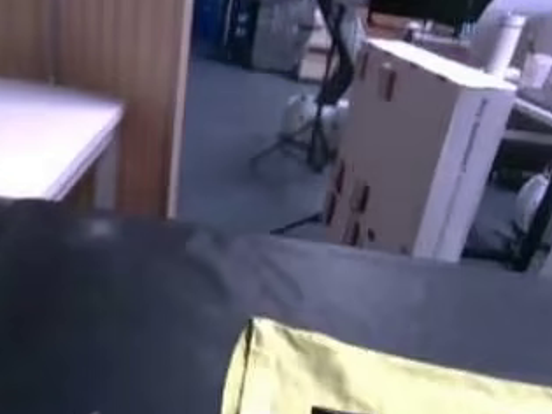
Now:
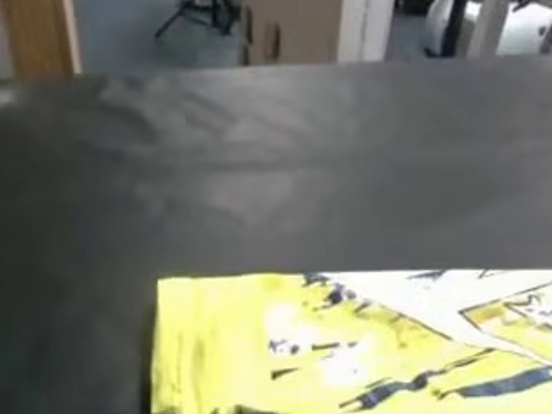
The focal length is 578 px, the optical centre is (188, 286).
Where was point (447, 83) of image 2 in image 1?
[514, 298]
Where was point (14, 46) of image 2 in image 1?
[122, 162]
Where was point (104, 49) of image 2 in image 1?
[201, 166]
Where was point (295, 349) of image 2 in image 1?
out of view
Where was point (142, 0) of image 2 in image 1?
[247, 128]
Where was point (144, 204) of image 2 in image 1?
[203, 367]
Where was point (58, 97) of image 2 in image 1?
[149, 238]
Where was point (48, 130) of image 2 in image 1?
[132, 270]
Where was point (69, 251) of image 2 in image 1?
[124, 401]
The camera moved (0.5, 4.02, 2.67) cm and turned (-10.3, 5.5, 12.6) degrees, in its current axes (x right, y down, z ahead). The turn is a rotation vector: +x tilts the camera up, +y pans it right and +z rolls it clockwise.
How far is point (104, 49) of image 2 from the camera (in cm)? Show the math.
Match in image 1: (201, 166)
Lens distortion: small
With the camera's turn undone = (201, 166) rotated by (10.3, -5.5, -12.6) degrees = (105, 58)
Parallax in y = 58 - 49 = 9 px, too small to triangulate
Depth by eye ≈ 306.0 cm
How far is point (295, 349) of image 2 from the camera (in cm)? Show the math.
Match in image 1: out of view, so can't triangulate
Depth by eye ≈ 27.3 cm
